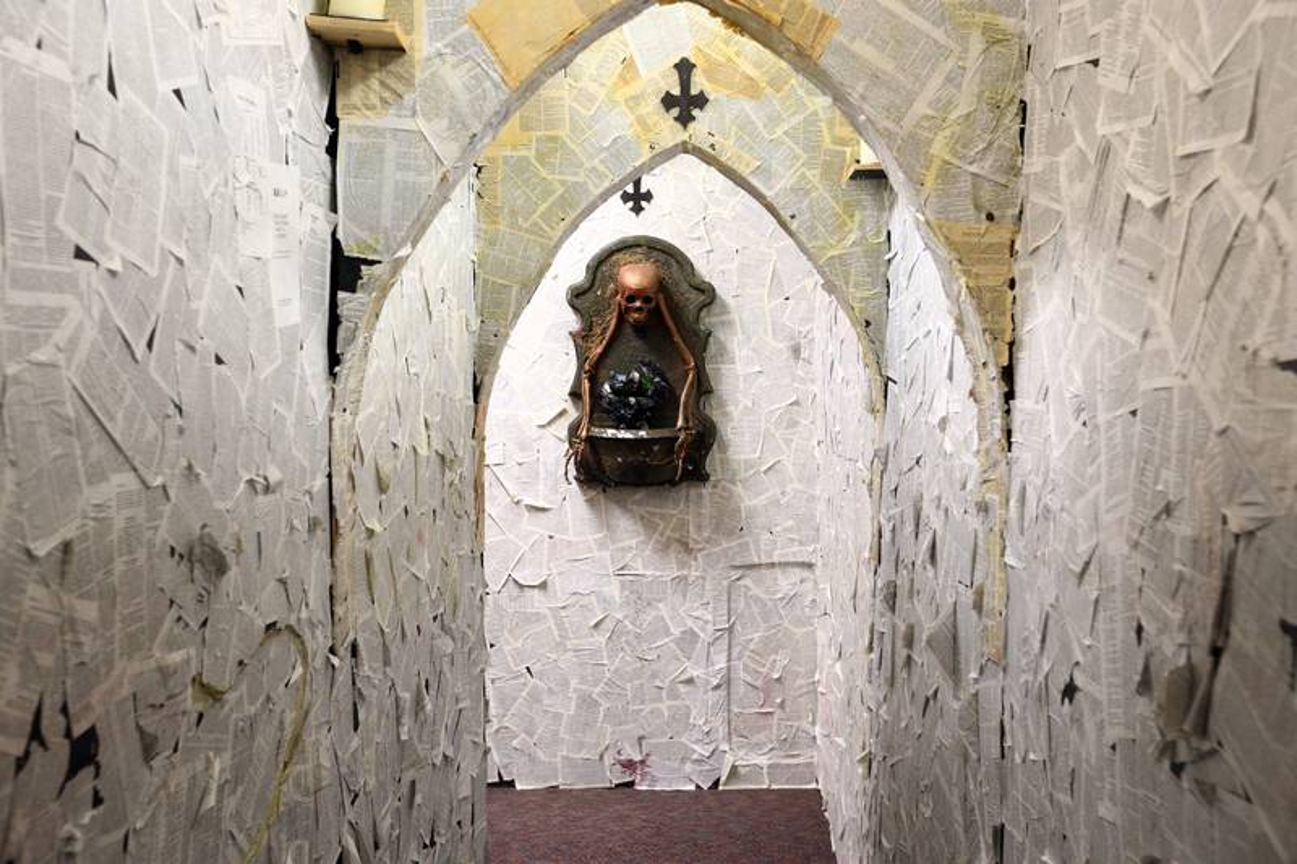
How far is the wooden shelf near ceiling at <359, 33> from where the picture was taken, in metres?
~3.39 m.
